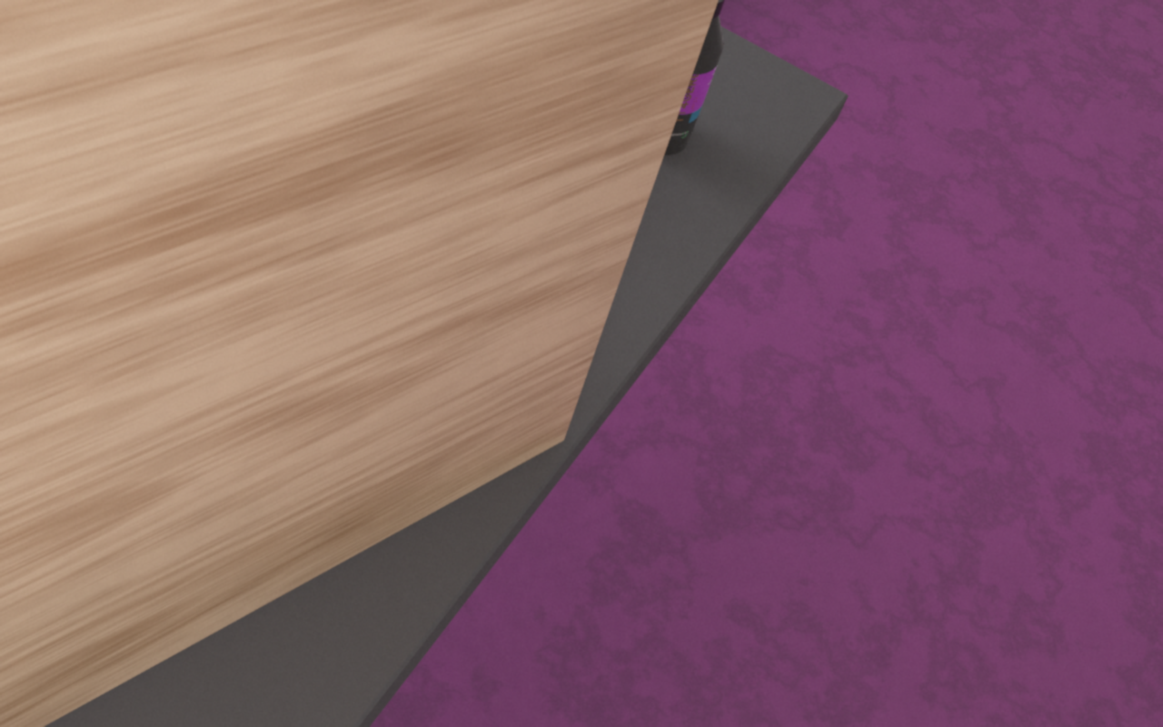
What's the range from the camera to the spot at pixel (973, 332)?
A. 292 centimeters B. 846 centimeters C. 171 centimeters D. 497 centimeters
Answer:
C
What's the depth of the spot at pixel (564, 381) in this frame?
A. 114 centimeters B. 61 centimeters
Answer:
B
Need the closer of the spot at pixel (783, 383) and the spot at pixel (330, 421) to the camera.
A. the spot at pixel (783, 383) B. the spot at pixel (330, 421)
Answer:
B
Quick one: depth of the spot at pixel (283, 313)?
A. 24 centimeters B. 41 centimeters
Answer:
B
